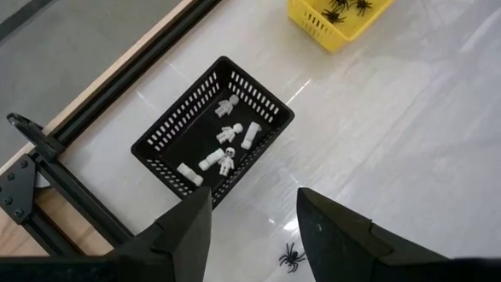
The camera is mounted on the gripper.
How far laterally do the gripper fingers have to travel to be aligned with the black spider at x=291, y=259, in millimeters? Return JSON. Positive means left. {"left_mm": -63}
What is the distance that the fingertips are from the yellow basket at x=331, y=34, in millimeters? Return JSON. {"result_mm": 319}
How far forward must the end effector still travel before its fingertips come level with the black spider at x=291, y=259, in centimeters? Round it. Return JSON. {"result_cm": 17}
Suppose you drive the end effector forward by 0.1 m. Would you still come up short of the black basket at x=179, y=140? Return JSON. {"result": true}
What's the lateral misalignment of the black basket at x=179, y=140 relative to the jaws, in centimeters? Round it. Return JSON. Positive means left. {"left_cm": 8}
